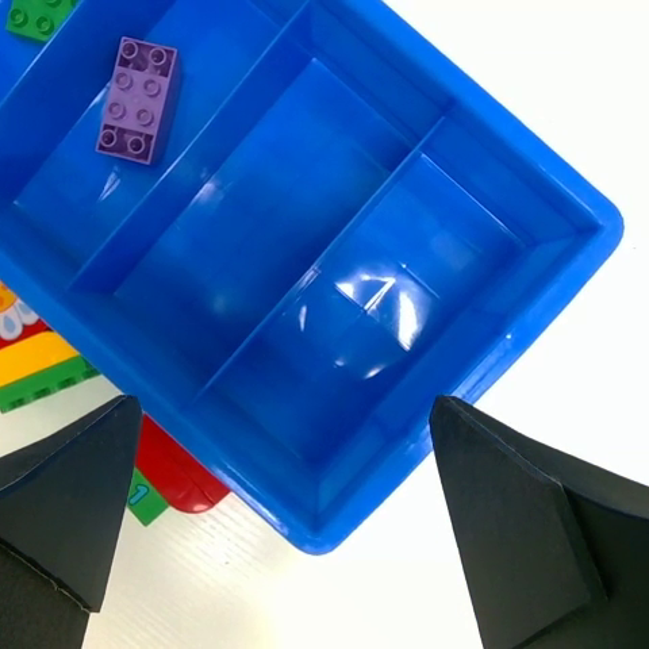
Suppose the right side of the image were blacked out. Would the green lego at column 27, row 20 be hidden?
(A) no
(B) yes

(A)

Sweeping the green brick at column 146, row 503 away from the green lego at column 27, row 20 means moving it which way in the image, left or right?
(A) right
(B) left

(A)

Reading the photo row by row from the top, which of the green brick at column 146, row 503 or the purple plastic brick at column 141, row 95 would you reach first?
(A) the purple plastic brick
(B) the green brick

(A)

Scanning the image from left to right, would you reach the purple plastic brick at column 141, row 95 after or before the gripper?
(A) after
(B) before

(B)

